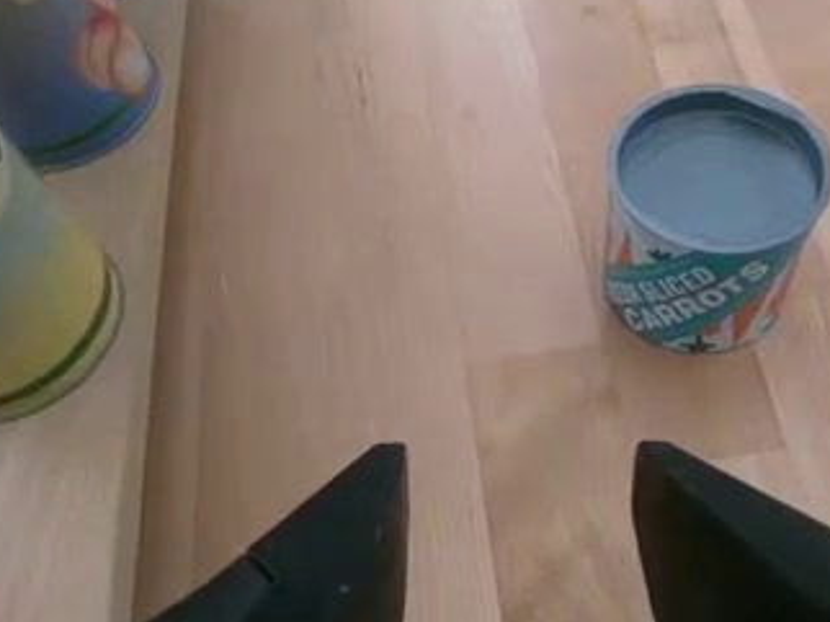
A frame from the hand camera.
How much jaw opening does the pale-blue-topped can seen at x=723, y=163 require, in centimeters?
It's about 6 centimeters across.
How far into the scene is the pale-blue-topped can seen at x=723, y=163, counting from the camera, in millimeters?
The pale-blue-topped can seen at x=723, y=163 sits about 254 millimeters away.
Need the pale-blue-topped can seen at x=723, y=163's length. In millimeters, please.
Around 84 millimeters long.
